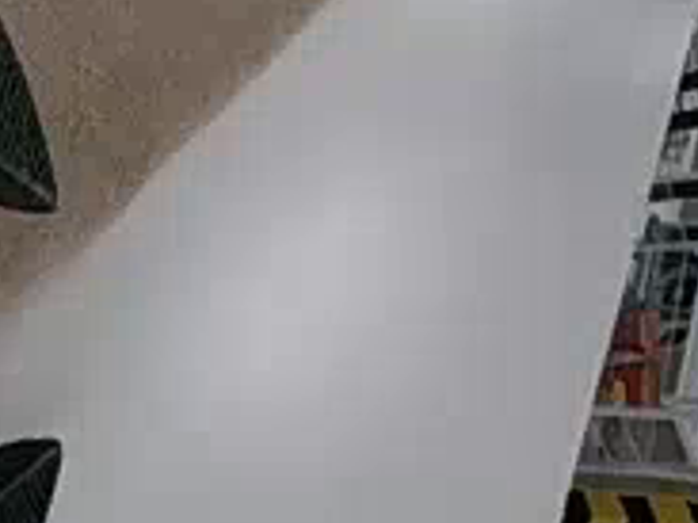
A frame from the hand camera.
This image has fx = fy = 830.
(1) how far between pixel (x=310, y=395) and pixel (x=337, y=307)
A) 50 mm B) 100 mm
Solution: A) 50 mm
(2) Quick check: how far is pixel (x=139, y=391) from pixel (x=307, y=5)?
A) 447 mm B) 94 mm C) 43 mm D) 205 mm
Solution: D) 205 mm
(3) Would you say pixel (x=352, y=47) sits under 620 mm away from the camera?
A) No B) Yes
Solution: B) Yes
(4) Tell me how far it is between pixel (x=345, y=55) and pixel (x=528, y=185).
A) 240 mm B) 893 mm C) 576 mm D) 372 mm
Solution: A) 240 mm
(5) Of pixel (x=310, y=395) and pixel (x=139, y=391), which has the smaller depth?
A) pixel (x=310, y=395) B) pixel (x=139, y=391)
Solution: B) pixel (x=139, y=391)
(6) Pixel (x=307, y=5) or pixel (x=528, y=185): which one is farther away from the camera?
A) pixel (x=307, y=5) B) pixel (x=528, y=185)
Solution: B) pixel (x=528, y=185)
